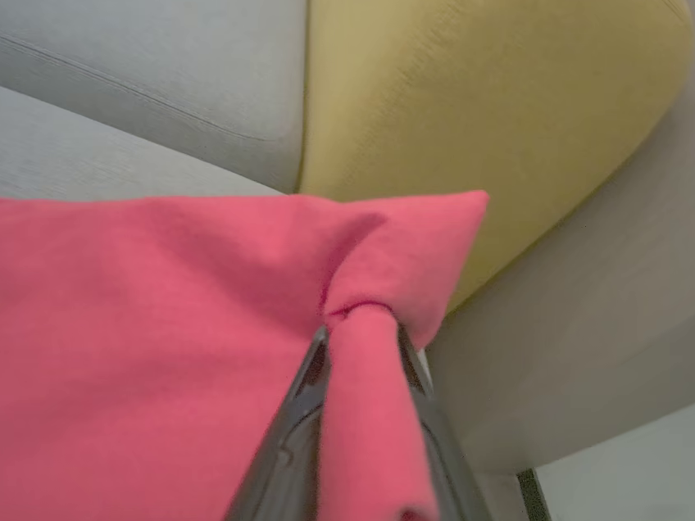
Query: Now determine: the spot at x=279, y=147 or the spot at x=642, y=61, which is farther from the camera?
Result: The spot at x=279, y=147, by depth.
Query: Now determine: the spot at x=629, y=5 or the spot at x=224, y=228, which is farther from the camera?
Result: The spot at x=629, y=5, by depth.
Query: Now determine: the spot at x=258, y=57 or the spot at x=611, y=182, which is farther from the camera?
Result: The spot at x=258, y=57, by depth.
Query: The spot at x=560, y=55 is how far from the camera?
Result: Estimated at 37.9 cm.
